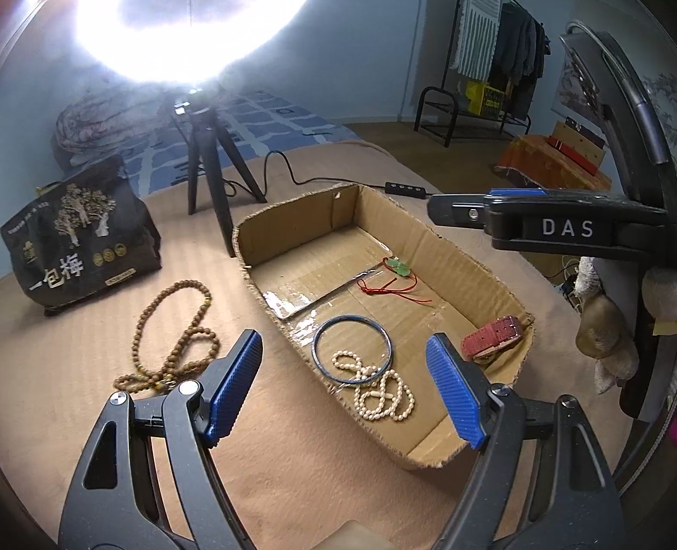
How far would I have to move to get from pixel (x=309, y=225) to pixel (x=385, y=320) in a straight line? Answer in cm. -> approximately 13.9 cm
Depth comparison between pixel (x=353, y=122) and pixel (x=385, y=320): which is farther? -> pixel (x=353, y=122)
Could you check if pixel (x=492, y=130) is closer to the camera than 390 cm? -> yes
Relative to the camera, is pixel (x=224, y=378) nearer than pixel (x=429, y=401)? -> yes
